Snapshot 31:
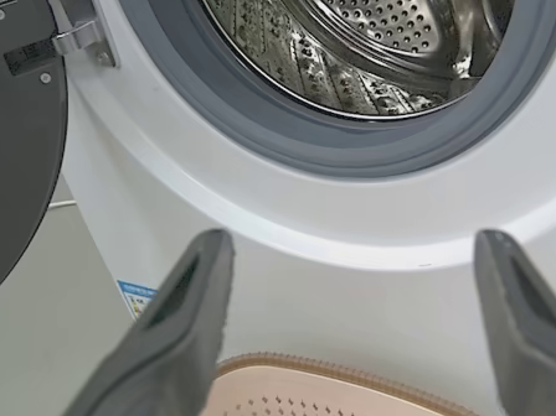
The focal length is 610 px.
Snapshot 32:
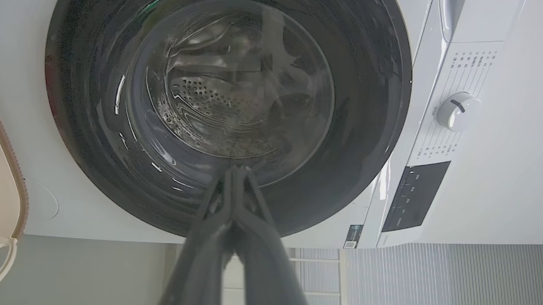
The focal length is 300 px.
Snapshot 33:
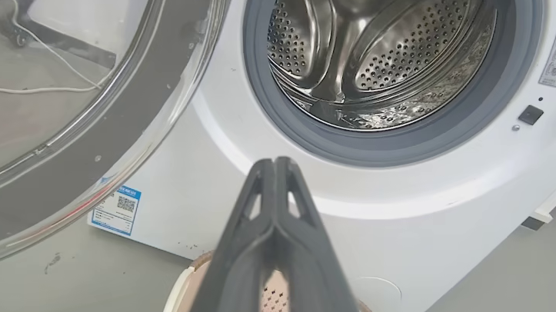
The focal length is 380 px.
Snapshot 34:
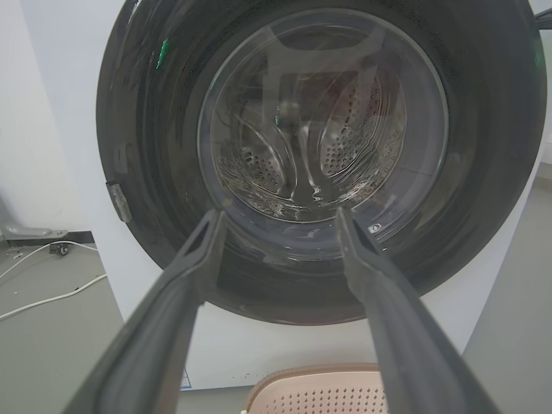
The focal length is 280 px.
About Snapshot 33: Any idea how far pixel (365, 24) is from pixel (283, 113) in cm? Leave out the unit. 40
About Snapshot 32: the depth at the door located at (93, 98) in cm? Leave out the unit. 41
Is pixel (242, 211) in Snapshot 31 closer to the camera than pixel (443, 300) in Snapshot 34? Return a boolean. False
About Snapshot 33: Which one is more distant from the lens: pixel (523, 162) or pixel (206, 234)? pixel (206, 234)
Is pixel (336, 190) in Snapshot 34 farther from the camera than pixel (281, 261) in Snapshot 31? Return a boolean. False
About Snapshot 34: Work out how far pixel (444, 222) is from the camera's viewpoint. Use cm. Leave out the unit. 37
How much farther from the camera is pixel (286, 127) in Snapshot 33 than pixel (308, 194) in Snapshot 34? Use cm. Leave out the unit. 10
